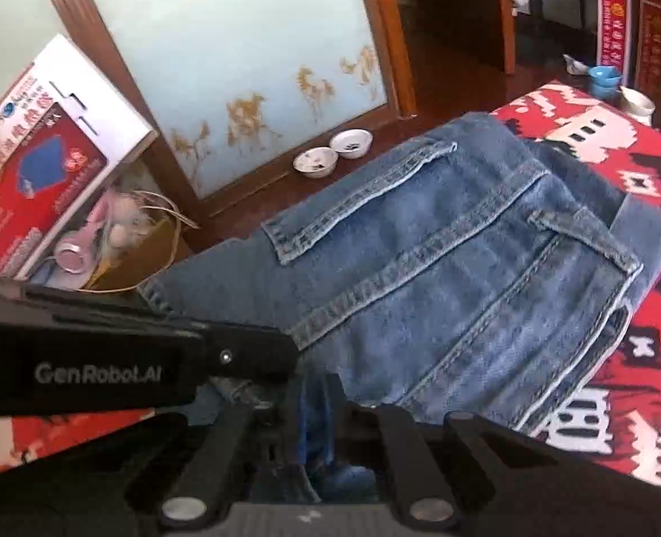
### Let me know how far beyond the spot at pixel (x=618, y=280) the spot at pixel (x=188, y=200) sits along the viewing direction.
98.5 centimeters

### Compute the depth of the spot at pixel (x=117, y=453) in camera coordinates.
6.5 centimeters

### Identify whichever of the spot at pixel (x=593, y=127) and the spot at pixel (x=383, y=242) lies farther from the camera.
the spot at pixel (x=593, y=127)

